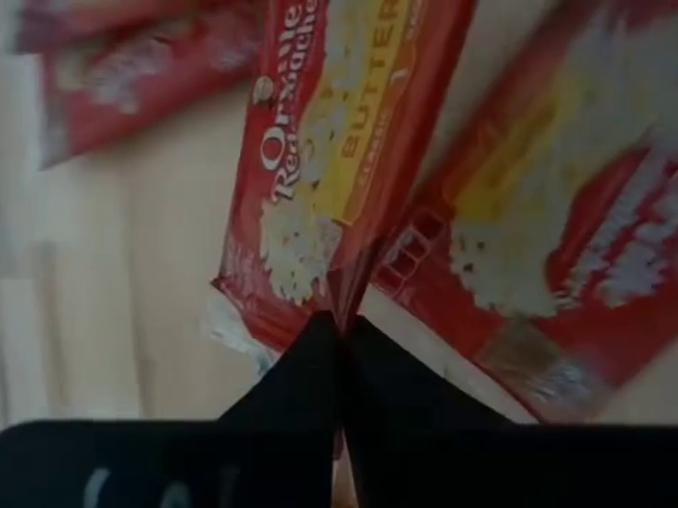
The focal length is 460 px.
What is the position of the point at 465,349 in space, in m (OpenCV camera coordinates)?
(0.055, 0.042, 0.204)

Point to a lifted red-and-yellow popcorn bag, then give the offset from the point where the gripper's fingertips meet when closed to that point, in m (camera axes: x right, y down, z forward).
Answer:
[338, 141], offset (-0.001, -0.045, -0.006)

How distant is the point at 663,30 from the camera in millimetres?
175

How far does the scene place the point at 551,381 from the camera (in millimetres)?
194

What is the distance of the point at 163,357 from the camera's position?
0.859 feet

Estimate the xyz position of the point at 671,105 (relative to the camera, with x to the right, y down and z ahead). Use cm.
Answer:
(12.0, -5.4, 17.5)

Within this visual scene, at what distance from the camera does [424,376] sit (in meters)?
0.074

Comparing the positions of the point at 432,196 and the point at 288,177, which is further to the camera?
the point at 432,196

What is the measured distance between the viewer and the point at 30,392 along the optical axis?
0.303 metres

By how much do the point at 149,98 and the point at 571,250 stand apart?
0.674ft

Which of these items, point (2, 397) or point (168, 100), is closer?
point (168, 100)

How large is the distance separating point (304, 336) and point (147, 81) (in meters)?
0.192

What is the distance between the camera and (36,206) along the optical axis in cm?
28.6

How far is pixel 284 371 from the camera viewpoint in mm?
73

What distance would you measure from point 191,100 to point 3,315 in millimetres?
224

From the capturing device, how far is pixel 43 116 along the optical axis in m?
0.253

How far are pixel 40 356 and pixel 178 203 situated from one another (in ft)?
0.526

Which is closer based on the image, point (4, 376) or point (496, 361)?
point (496, 361)
